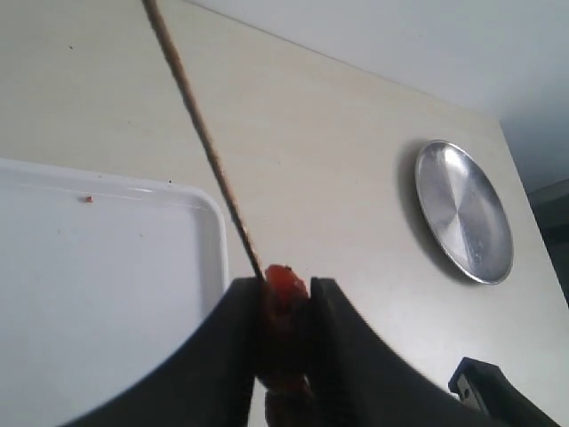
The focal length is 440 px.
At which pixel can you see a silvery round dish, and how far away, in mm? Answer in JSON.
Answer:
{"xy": [462, 213], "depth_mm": 601}

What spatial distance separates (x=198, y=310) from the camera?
1.043 feet

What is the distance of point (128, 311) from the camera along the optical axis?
289 mm

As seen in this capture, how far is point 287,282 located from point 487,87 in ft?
2.343

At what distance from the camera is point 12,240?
26.5cm

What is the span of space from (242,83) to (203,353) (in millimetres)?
390

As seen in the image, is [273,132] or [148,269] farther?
[273,132]

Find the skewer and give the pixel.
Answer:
(205, 143)

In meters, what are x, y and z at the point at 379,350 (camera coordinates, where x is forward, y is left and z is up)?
(0.081, -0.018, -0.029)

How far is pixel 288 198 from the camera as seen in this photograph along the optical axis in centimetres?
41.9

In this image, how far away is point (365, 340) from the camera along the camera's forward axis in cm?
8.5

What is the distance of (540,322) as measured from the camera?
2.026ft

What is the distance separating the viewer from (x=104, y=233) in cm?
29.9

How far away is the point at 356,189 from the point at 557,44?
402 mm

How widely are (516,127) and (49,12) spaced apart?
0.837 m

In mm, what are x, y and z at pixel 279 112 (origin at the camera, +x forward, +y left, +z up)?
(460, 4, 85)

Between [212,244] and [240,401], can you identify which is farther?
[212,244]

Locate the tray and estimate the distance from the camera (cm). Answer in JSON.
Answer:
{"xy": [90, 285], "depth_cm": 28.1}

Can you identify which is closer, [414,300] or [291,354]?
[291,354]

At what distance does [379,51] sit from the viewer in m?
0.572
